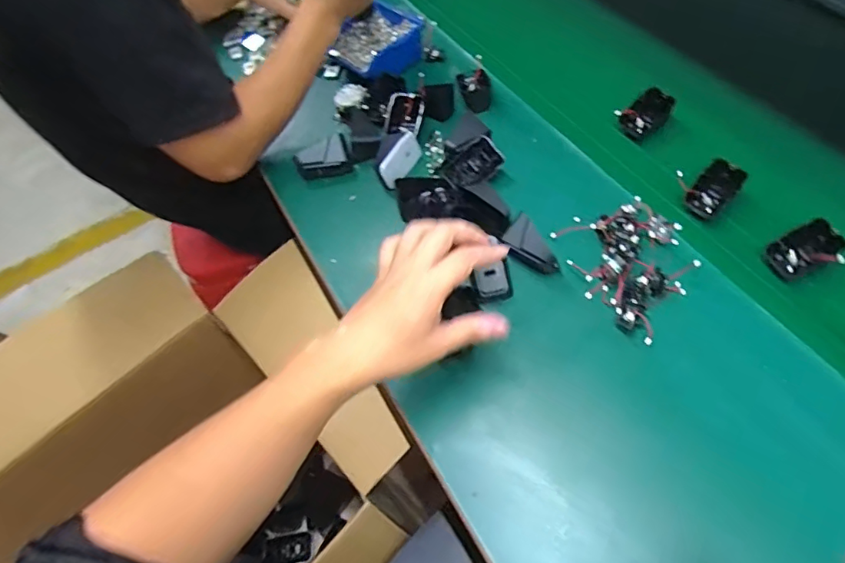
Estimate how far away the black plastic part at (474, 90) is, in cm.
72.8
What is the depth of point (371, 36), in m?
0.74
